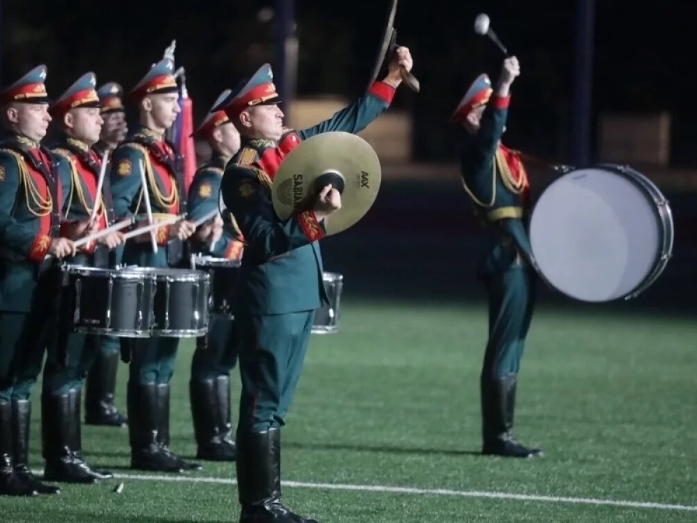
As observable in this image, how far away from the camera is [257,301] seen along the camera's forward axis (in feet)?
46.7

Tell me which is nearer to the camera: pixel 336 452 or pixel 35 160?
pixel 35 160

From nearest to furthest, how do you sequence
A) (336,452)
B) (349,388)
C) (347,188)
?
(347,188) < (336,452) < (349,388)

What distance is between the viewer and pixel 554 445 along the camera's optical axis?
19317 mm

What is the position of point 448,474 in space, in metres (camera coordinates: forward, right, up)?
(17.50, 0.49, -1.05)

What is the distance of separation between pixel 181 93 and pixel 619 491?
4819 mm

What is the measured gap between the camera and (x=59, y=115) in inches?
664

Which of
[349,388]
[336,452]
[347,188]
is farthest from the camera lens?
[349,388]

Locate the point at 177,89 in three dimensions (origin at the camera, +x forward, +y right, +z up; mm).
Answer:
(18637, -898, 905)

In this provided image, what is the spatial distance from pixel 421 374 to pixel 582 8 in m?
11.9

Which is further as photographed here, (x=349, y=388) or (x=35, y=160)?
(x=349, y=388)

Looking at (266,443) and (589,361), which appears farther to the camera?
(589,361)

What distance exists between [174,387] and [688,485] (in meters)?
7.20

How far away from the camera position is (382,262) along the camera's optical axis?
144ft

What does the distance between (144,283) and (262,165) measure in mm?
1644

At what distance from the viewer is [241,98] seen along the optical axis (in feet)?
47.0

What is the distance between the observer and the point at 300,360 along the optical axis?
572 inches

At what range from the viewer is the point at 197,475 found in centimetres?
1730

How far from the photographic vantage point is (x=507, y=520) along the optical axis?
49.4 feet

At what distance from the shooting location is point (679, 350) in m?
27.9

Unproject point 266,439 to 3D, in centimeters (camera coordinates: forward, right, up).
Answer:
(1428, -33, -72)

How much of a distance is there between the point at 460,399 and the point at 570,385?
1.41 meters

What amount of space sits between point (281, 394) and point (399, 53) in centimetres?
147
